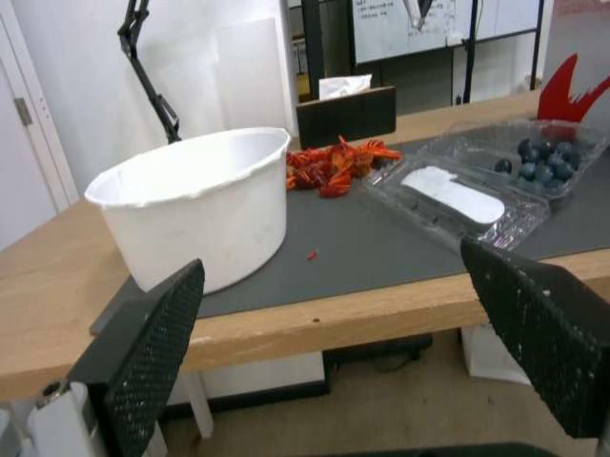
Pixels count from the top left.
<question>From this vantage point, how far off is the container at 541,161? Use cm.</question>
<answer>37.1cm</answer>
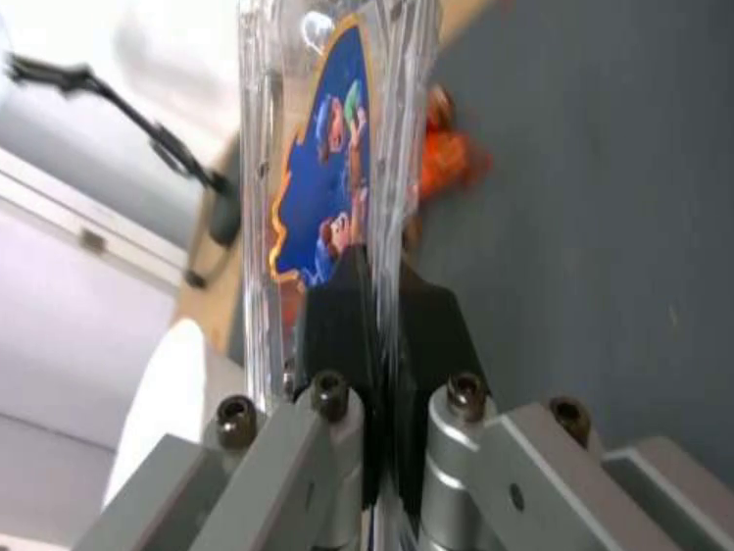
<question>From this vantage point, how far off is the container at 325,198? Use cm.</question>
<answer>14.5cm</answer>
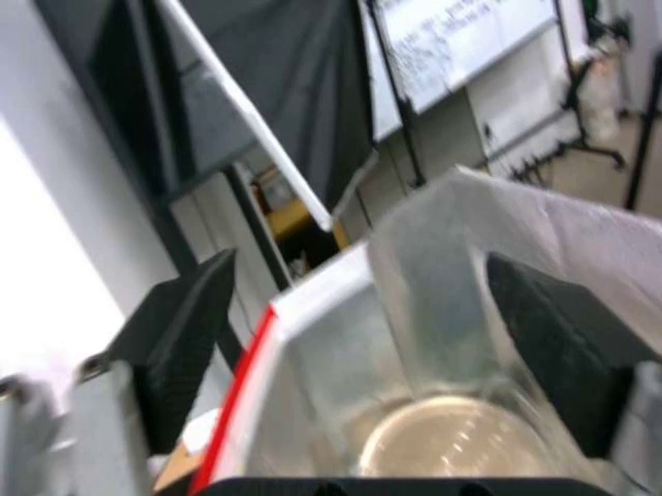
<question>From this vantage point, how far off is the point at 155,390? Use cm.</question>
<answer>7.6cm</answer>
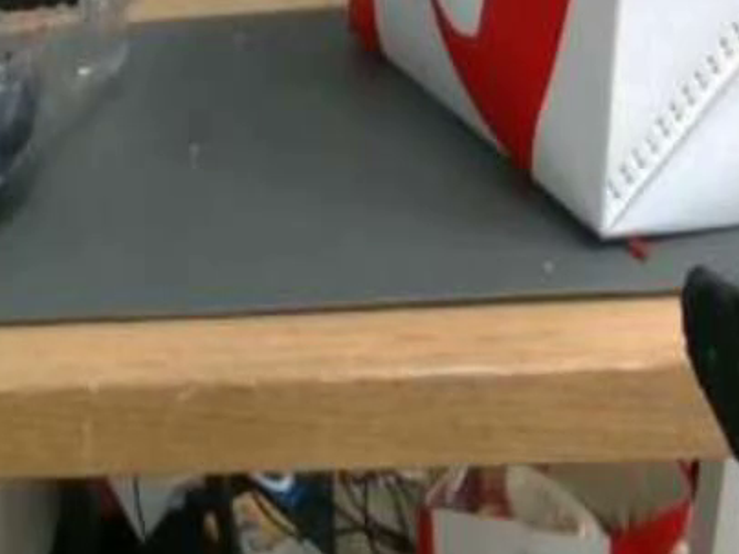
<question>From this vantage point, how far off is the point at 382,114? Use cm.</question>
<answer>41.4cm</answer>
